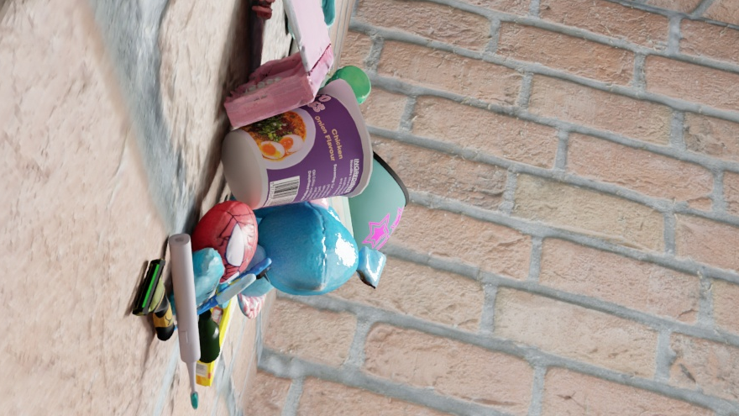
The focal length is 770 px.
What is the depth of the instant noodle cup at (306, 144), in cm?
80.3
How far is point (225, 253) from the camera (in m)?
0.707
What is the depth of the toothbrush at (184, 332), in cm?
68.2
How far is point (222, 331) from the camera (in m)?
1.040
